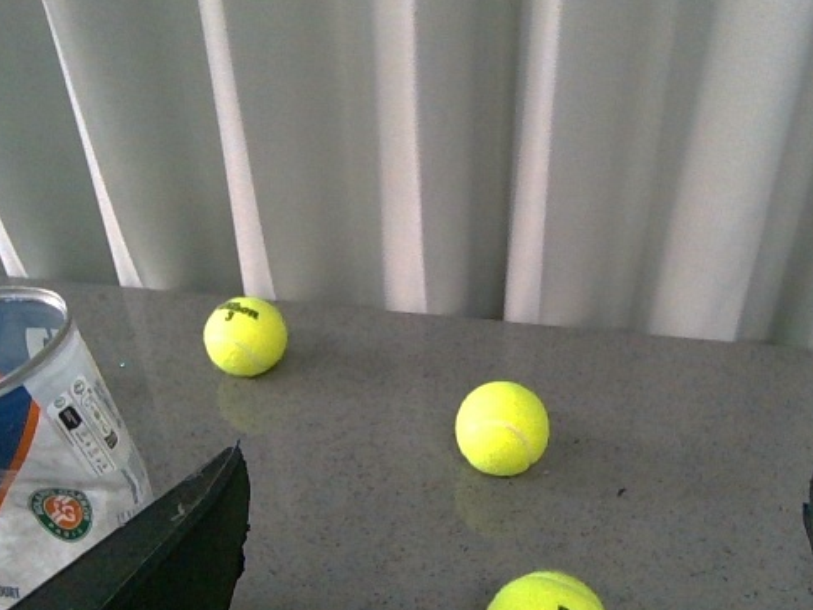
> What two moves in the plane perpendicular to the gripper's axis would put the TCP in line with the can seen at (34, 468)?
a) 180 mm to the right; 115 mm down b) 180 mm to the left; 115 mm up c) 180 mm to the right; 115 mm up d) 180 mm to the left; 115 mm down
d
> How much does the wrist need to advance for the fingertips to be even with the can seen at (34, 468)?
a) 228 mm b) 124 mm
b
